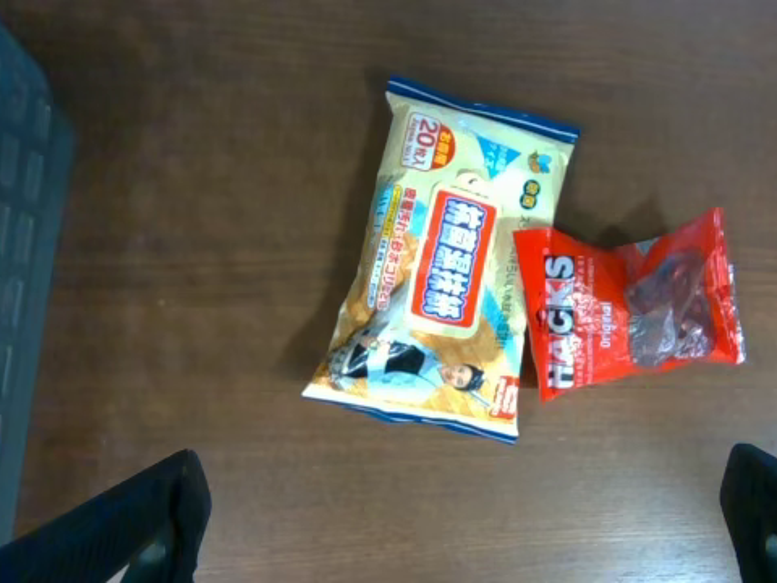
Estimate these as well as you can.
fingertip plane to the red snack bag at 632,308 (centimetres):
23.4
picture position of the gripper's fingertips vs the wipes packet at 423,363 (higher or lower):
lower
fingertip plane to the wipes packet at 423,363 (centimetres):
19.9
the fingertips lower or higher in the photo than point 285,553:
higher
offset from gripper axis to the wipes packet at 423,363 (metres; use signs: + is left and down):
[0.028, 0.108]
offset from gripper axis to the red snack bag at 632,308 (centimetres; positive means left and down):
[-10.7, 8.8]
